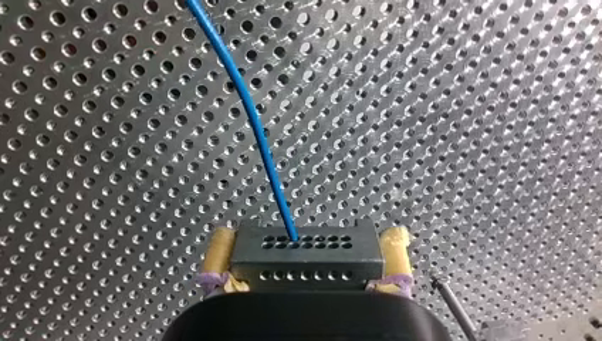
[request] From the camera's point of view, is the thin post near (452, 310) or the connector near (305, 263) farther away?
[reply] thin post
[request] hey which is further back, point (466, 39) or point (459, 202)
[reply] point (459, 202)
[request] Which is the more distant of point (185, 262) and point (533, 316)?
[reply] point (533, 316)
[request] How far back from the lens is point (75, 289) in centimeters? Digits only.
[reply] 38.2
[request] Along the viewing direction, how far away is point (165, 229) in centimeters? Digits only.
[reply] 36.6
